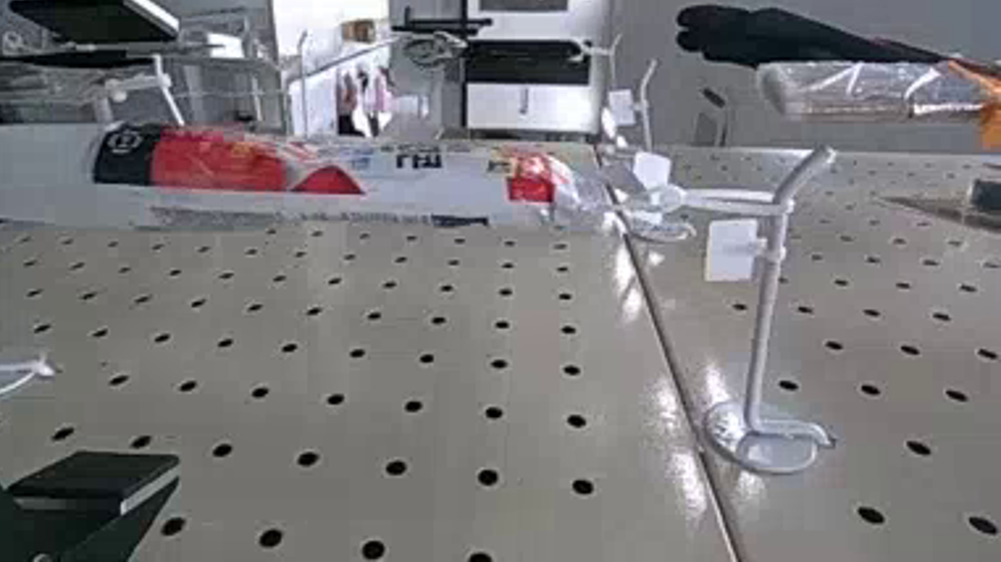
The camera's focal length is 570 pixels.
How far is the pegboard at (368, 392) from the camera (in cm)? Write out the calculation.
Actual size: about 24.6 cm
Endpoints: (22, 392), (676, 392)
Size in pixels = 676 - 22 = 654 px
Depth = focal length * actual size / size in pixels = 570 * 24.6 / 654 = 21.4 cm
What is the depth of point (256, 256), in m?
0.320
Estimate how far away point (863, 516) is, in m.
0.167
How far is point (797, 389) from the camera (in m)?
0.215
